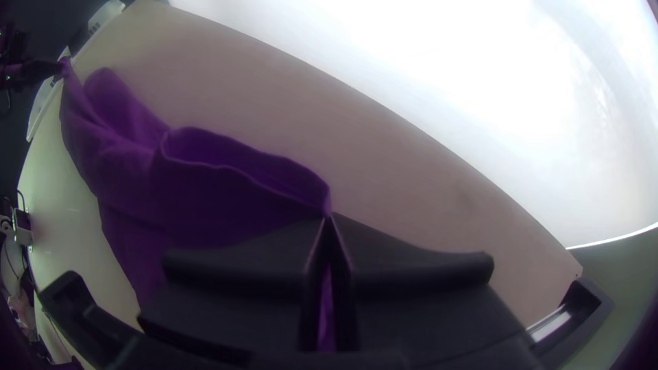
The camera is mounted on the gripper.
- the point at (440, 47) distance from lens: 13.0 in.
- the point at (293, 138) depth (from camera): 9.5 in.
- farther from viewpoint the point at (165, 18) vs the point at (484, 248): The point at (165, 18).
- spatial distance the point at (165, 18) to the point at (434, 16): 20.2 in.
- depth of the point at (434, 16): 12.3 in.
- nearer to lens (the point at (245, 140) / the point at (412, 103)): The point at (245, 140).
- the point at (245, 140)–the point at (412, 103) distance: 10.9 in.
